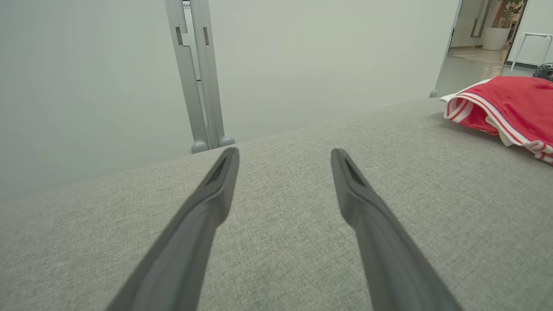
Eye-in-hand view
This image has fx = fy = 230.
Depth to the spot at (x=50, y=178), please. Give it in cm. 47.4 cm
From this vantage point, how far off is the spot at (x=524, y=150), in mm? 274 mm
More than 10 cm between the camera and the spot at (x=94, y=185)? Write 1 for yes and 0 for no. 1
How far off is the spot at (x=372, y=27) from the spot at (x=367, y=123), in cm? 47.8 cm
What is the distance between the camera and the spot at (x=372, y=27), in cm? 67.0 cm
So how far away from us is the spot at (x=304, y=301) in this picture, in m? 0.128 m
